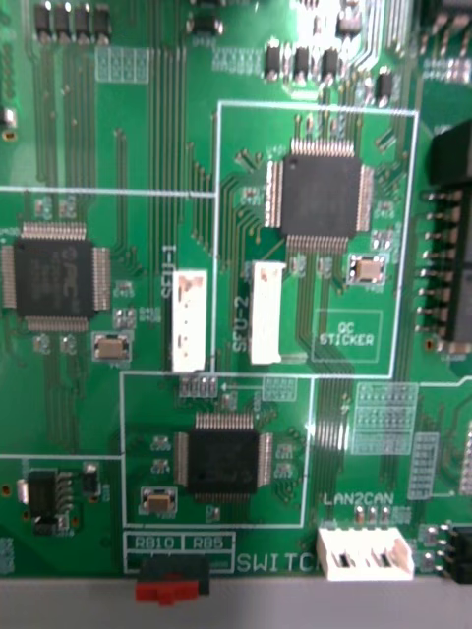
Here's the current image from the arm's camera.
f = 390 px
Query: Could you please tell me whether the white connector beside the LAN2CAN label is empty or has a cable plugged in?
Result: Empty, no cable plugged in
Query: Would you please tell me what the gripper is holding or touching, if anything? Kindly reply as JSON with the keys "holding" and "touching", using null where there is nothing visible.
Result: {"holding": null, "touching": null}
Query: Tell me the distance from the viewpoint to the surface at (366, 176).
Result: Approximately 4.8 cm.
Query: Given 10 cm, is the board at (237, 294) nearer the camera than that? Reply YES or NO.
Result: YES.
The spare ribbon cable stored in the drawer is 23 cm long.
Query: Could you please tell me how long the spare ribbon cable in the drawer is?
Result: 23 cm
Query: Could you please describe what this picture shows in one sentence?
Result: A close-up of a green printed circuit board with several square black chips, white connectors, a small red and black switch, and white printed labels.
